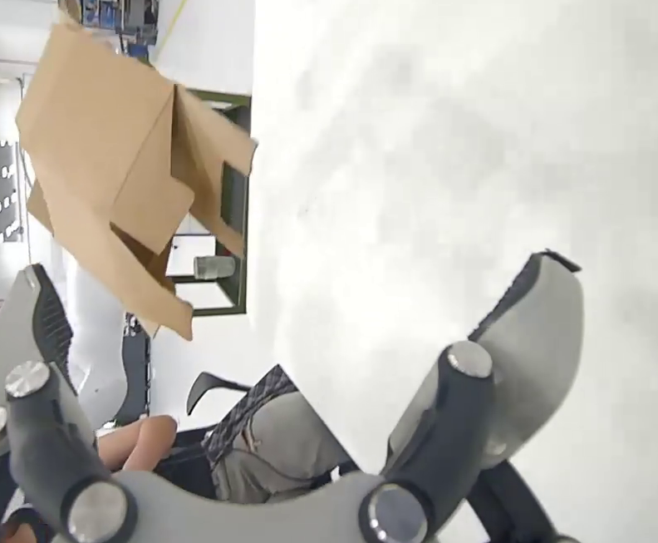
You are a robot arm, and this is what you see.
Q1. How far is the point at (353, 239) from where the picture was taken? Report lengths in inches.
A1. I'd estimate 16.9 inches.

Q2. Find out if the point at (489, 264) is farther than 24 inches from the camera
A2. No.

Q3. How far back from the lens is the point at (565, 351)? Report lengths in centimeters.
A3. It's 9.0 centimeters away.

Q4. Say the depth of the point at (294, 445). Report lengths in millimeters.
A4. 819 millimeters from the camera.

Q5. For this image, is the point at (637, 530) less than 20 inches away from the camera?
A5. Yes.

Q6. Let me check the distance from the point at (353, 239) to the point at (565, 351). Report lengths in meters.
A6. Straight line: 0.343 meters.

